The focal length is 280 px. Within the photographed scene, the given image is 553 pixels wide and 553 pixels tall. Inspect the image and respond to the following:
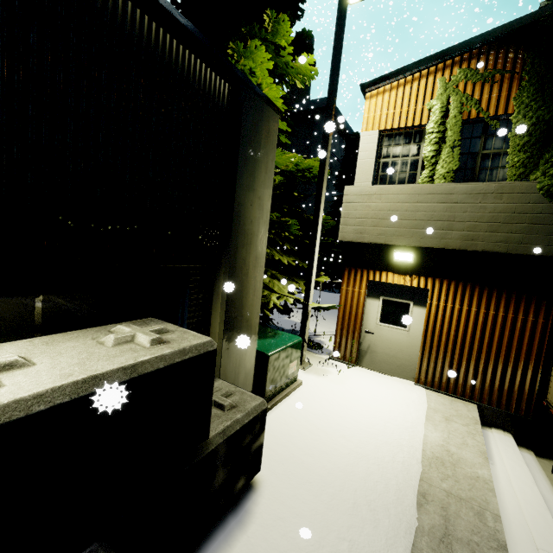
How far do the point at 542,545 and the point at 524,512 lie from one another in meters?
0.54

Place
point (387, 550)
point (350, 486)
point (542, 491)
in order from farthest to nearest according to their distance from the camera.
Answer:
point (542, 491)
point (350, 486)
point (387, 550)

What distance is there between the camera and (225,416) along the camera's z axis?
299 cm

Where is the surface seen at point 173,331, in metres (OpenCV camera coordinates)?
(-0.95, 0.51, 2.56)

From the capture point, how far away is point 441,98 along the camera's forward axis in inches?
257

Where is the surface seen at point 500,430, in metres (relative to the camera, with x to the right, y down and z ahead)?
(5.01, 3.44, 6.17)

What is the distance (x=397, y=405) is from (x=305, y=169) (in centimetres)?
574

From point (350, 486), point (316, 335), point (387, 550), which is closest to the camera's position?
point (387, 550)

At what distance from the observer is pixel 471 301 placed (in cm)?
643

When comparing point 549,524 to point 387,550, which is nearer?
point 387,550

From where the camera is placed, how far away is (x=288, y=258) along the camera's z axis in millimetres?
8078

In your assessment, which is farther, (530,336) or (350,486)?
(530,336)

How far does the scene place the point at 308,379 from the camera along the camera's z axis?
21.2ft

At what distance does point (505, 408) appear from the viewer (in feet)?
20.2

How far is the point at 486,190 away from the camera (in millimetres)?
6070

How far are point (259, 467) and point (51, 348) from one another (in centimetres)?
278

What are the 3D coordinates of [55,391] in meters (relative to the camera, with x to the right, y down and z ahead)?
(-1.18, 0.61, 1.47)

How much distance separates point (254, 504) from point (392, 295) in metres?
5.81

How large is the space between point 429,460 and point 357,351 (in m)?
3.53

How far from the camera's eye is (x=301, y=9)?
8.34 metres

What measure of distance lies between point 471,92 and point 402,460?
25.3ft

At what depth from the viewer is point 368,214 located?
7.39 metres
